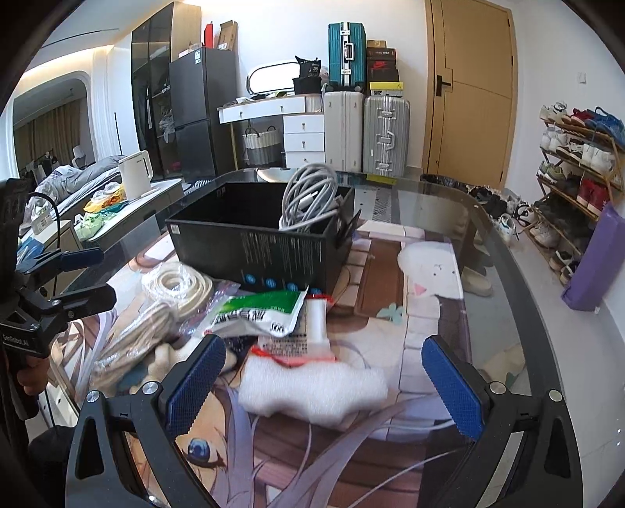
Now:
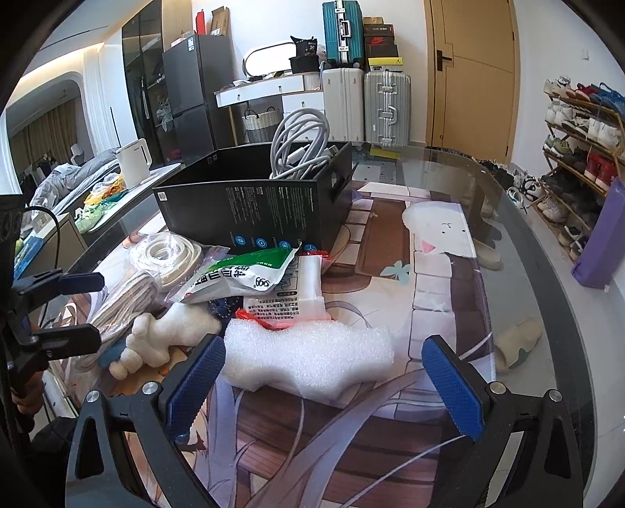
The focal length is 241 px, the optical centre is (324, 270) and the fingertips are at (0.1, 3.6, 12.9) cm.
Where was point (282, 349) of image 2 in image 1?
[295, 383]
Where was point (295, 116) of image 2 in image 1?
[308, 170]
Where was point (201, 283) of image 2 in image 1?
[220, 323]
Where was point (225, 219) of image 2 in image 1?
[238, 259]
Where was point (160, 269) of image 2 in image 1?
[174, 299]
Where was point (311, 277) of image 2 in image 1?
[318, 321]
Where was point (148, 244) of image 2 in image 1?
[159, 273]
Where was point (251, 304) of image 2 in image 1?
[265, 342]
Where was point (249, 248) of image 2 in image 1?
[259, 287]
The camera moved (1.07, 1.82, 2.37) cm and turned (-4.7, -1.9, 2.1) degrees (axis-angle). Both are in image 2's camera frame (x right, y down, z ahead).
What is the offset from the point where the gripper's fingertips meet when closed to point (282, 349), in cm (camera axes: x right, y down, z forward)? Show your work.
In image 1: (295, 383)
Lens distortion: small
Without the rotation = (295, 383) rotated by (4.7, 1.9, -2.1) degrees = (308, 360)
Shift in x = 308 - 282 = 26 px
Pixels from centre = 308 - 324 = -16 px
Depth = (focal length × move right - pixels from centre × move ahead) / shift = (241 × 1.07 - (-16) × 2.37) / 26 = (257.87 - (-37.92)) / 26 = 295.79 / 26 = 11.4 cm
Right of the camera ≈ -2.1 cm
Down from the camera ≈ 3.9 cm
From the fingertips = (right, down, depth) - fingertips = (-2.1, 3.9, 11.4) - (0.1, 3.6, 12.9) = (-2.2, 0.3, -1.5) cm
Would closing now pinch that exact spot? maybe
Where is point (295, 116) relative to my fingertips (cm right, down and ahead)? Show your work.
In image 1: (308, 170)
Lens distortion: too large to triangulate
Depth by eye ≈ 14.7 cm
Right of the camera ≈ -2.1 cm
Down from the camera ≈ -11.2 cm
From the fingertips = (right, down, depth) - fingertips = (-2.1, -11.2, 14.7) - (0.1, 3.6, 12.9) = (-2.2, -14.8, 1.8) cm
Would closing now pinch that exact spot? no
